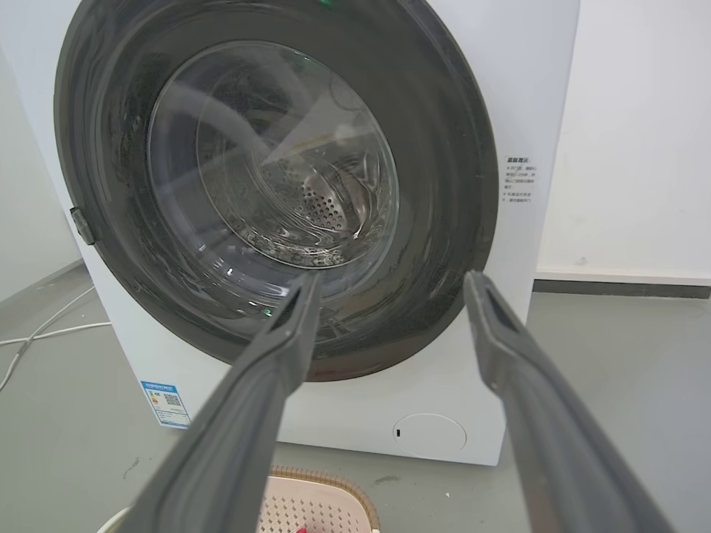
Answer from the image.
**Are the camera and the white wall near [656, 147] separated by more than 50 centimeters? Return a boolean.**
True

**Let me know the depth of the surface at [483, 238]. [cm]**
34.7

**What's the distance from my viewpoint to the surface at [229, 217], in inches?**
20.4

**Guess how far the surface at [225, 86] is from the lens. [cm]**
41.1

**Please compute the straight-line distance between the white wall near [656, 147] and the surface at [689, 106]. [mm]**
103

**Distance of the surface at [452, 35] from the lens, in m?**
0.291

